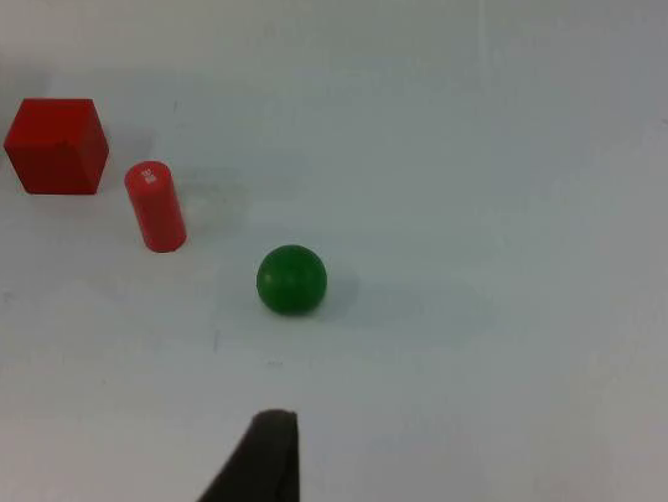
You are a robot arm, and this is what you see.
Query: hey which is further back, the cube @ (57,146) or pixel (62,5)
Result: Pixel (62,5).
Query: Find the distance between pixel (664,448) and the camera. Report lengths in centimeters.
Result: 41.5 cm.
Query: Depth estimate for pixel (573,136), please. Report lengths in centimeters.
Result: 58.5 cm.
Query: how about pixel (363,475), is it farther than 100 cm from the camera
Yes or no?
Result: No.
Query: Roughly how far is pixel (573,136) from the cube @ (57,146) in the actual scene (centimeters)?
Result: 37.7 cm.
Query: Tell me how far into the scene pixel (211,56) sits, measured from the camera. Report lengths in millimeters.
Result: 660 mm.
